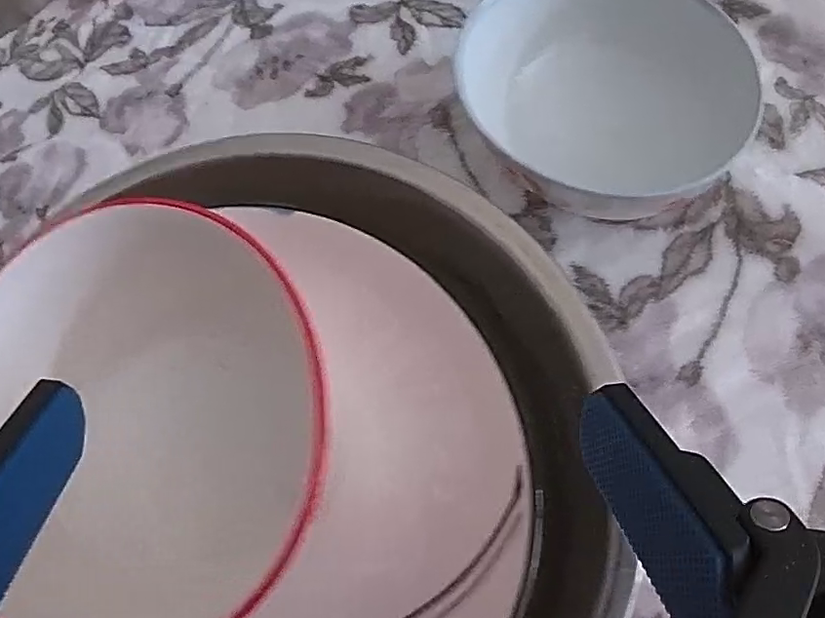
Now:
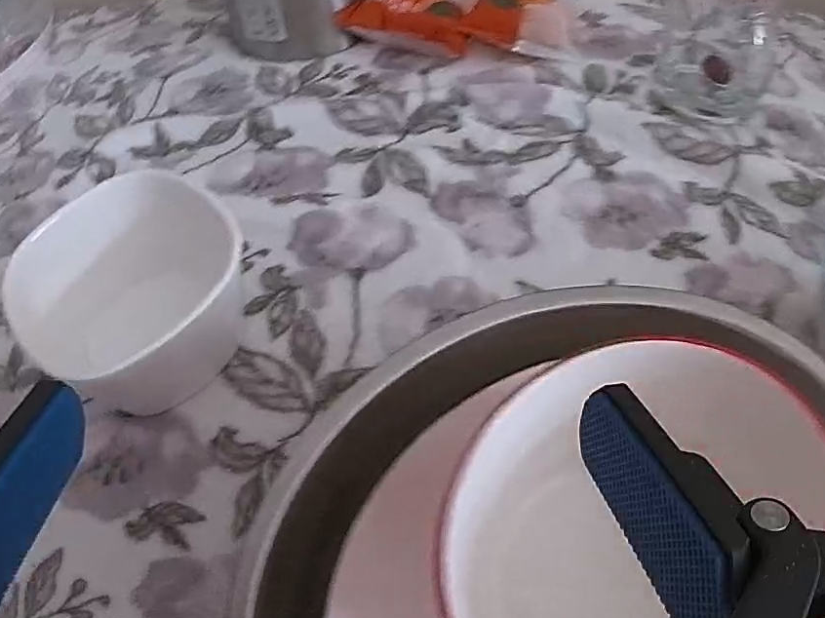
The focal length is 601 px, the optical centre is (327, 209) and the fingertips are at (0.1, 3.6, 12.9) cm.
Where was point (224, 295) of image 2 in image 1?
out of view
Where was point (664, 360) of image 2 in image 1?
[100, 234]
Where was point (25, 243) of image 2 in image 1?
out of view
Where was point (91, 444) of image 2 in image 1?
out of view
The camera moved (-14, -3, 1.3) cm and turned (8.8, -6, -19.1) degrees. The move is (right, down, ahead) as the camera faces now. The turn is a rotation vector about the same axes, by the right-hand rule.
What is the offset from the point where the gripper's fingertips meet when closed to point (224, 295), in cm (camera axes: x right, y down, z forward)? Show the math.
Same point in image 1: out of view, so can't triangulate
Estimated depth: about 23.9 cm
Right of the camera = (x - centre x) * depth / focal length = (224 - 327) * 23.9 / 601 = -4.1 cm
Down from the camera = (y - centre y) * depth / focal length = (295 - 209) * 23.9 / 601 = 3.4 cm
Offset = (right, down, depth) - fingertips = (-4.1, 3.4, 23.9) - (0.1, 3.6, 12.9) = (-4.2, -0.2, 11.0) cm
Is that point where the fingertips would close? no
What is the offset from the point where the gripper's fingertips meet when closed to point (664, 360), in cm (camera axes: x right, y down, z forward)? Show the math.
Same point in image 1: (100, 234)
Lens distortion: too large to triangulate
Estimated depth: about 14.5 cm
Right of the camera: about 9.4 cm
Down from the camera: about 4.2 cm
Offset = (right, down, depth) - fingertips = (9.4, 4.2, 14.5) - (0.1, 3.6, 12.9) = (9.3, 0.6, 1.6) cm
Is that point where the fingertips would close? no
